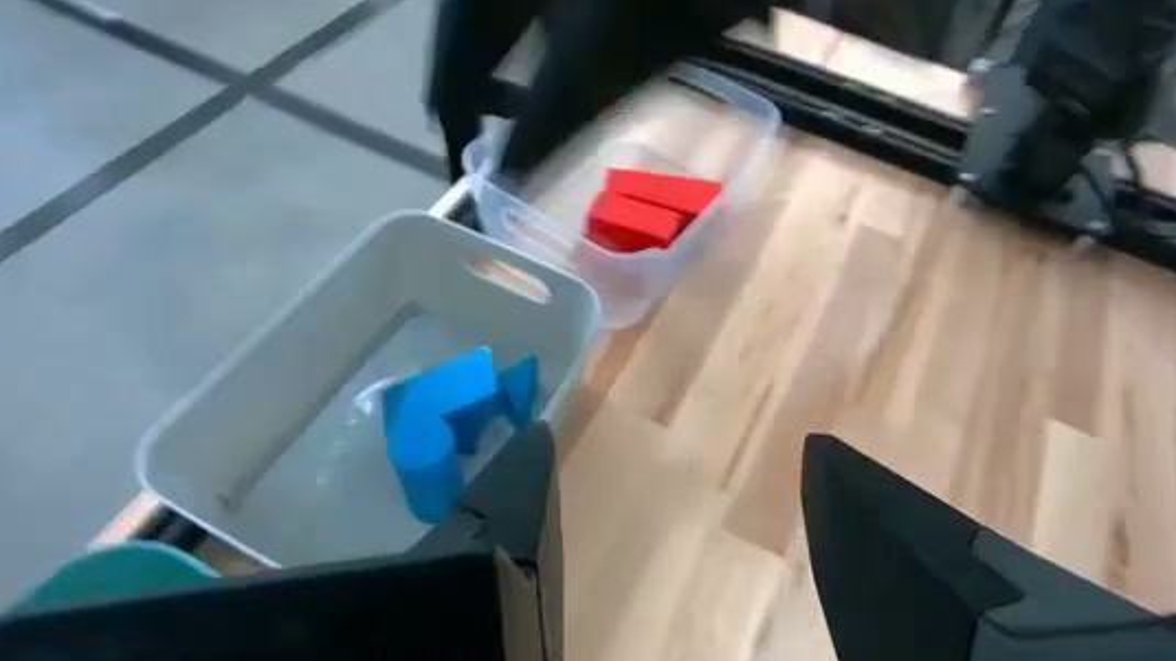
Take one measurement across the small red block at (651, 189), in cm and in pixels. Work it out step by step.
Physical span ≈ 7.5 cm
Edges: (606, 181), (710, 200)
Span in pixels = √((710 - 606)² + (200 - 181)²) = 106 px
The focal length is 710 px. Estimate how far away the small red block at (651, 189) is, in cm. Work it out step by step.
Depth = focal length · physical span / span in pixels = 710 · 7.5 / 106 = 50.2 cm
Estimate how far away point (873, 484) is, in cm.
8.5
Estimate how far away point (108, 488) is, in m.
1.17
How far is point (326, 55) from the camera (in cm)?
187.8
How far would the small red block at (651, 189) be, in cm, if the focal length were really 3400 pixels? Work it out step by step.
Depth = focal length · physical span / span in pixels = 3400 · 7.5 / 106 = 240.6 cm
